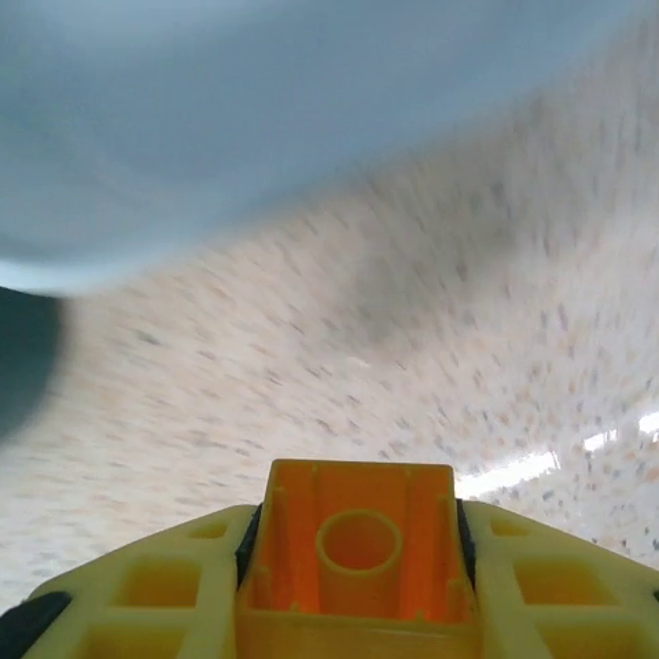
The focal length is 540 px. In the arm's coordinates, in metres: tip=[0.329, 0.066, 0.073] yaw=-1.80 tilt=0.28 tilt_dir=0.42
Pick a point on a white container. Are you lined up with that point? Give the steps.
White container: pixel (91, 136)
Going straight down, the gripper lands at: (358, 534)
Error right in the picture ~ -0.086 m
Error up in the picture ~ 0.077 m
Picture right, in the arm's axes = (cos(yaw), sin(yaw)) = (cos(-1.80), sin(-1.80)) = (-0.227, -0.974)
Picture up, in the arm's axes = (-sin(yaw), cos(yaw)) = (0.974, -0.227)
Move = error right * picture right + error up * picture up = -0.086 * (-0.227, -0.974) + 0.077 * (0.974, -0.227) = (0.095, 0.066) m
New position = tip + move = (0.329, 0.066) + (0.095, 0.066) = (0.424, 0.132) m
Length of the move = sqrt(0.095**2 + 0.066**2) = 0.116 m
Lined up (within 0.02 m)? 0.116 >= 0.02, so no
